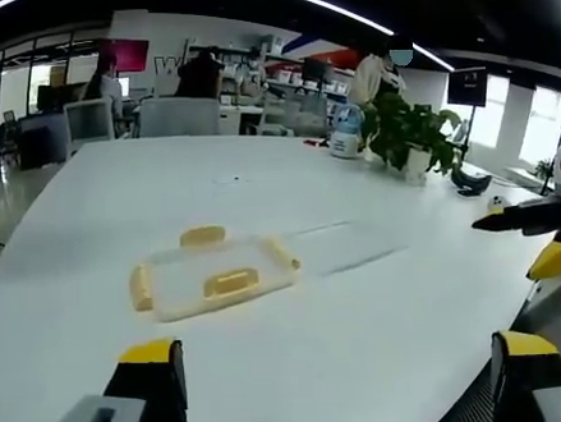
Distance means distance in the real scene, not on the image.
(1) The spot at pixel (341,379) to the spot at pixel (357,122), how far?
Solution: About 36.8 inches
(2) How far does the camera sit from the spot at pixel (341,379)?
Solution: About 7.7 inches
(3) Order the spot at pixel (295,39) and the spot at pixel (327,229) by distance to the camera: which is closest?
Solution: The spot at pixel (327,229)
(4) Please compute the straight-line distance between the spot at pixel (295,39) and the spot at pixel (454,50).
Solution: About 127.0 inches
(5) Depth of the spot at pixel (454,50) from the viewer?
Solution: About 151.9 inches
(6) So how far away from us is the spot at pixel (320,391) in this picture?
Solution: About 7.2 inches
